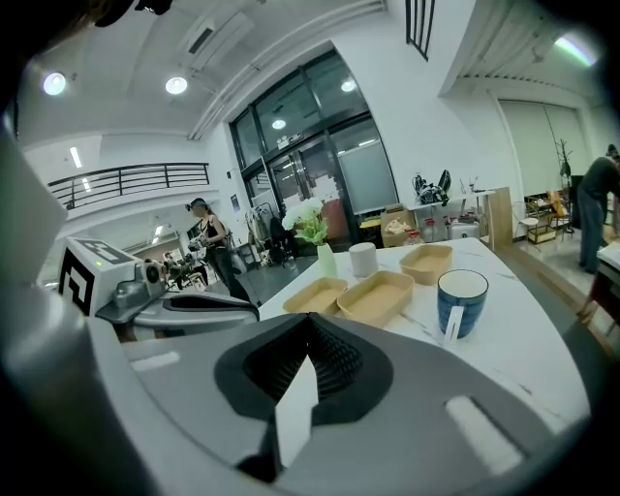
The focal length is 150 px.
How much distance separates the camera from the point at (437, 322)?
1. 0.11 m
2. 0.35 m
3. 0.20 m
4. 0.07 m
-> 3.
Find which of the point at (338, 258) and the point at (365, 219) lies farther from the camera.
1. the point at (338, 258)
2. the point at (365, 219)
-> 2.
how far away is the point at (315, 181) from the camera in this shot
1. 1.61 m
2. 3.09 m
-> 2.
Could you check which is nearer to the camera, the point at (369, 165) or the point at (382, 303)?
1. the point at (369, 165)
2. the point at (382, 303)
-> 2.
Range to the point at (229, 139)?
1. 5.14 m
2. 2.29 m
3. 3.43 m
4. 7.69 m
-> 3.
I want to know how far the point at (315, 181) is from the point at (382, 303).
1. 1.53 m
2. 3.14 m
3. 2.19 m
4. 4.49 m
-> 2.
